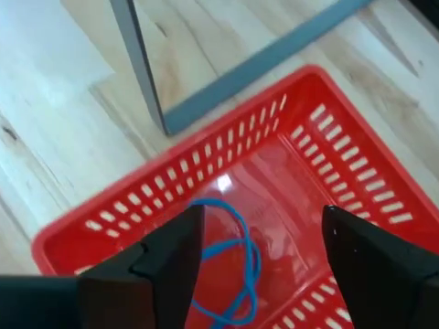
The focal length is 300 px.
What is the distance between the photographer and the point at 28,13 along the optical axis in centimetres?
20.8

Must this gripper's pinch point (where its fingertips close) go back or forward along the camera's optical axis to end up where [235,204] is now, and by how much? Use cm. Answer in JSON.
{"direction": "forward", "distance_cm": 7.4}

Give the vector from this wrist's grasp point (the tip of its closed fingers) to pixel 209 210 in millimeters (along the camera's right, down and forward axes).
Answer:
(-22, 9, 73)

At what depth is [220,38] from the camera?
8.44 inches

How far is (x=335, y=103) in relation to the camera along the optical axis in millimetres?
146

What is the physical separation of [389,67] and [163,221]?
20.1 cm

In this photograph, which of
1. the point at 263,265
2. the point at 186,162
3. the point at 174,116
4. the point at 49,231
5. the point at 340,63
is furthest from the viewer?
the point at 340,63

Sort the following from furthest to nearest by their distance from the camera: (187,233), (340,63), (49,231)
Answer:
1. (340,63)
2. (49,231)
3. (187,233)

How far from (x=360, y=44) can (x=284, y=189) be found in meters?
0.13

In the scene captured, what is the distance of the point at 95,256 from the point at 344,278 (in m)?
0.12

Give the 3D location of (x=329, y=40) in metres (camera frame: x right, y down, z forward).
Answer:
(0.084, -0.094, 0.222)

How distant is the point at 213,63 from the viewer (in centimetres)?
20.9

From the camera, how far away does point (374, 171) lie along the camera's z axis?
149 mm

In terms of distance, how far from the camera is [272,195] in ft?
0.61

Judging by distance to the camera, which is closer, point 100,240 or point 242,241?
point 100,240

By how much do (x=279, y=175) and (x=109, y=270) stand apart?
0.14m

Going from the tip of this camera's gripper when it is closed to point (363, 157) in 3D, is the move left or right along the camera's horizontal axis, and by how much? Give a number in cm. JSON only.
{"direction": "right", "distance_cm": 5.9}

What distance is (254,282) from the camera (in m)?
0.17

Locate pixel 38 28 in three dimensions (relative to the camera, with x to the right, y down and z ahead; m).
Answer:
(-0.122, -0.092, 0.206)

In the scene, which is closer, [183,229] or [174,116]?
[183,229]

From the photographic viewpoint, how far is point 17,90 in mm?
194

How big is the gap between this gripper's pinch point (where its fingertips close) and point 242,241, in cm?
7.5

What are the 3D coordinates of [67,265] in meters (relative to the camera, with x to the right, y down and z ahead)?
(-0.064, 0.043, 0.128)

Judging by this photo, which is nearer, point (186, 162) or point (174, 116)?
point (186, 162)

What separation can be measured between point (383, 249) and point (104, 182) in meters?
0.16

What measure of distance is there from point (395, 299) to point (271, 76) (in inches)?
6.83

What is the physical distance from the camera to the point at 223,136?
0.474 ft
